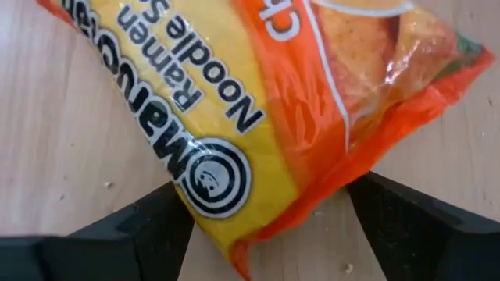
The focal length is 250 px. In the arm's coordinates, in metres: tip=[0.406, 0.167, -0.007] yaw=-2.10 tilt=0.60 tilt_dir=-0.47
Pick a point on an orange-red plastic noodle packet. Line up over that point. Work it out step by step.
Orange-red plastic noodle packet: at (276, 89)
Spot straight below the gripper: (273, 184)
Offset right in the picture ≈ -0.001 m
Offset up in the picture ≈ 0.024 m
Picture right, in the arm's axes = (cos(yaw), sin(yaw)) = (cos(-2.10), sin(-2.10)) = (-0.505, -0.863)
Picture up, in the arm's axes = (-sin(yaw), cos(yaw)) = (0.863, -0.505)
Move = offset right * picture right + offset up * picture up = -0.001 * (-0.505, -0.863) + 0.024 * (0.863, -0.505) = (0.021, -0.011) m
New position = tip + move = (0.406, 0.167) + (0.021, -0.011) = (0.427, 0.156) m
Length of the move = sqrt(0.021^2 + (-0.011)^2) = 0.024 m
Lined up before the move (within 0.02 m)? 0.024 >= 0.02, so no
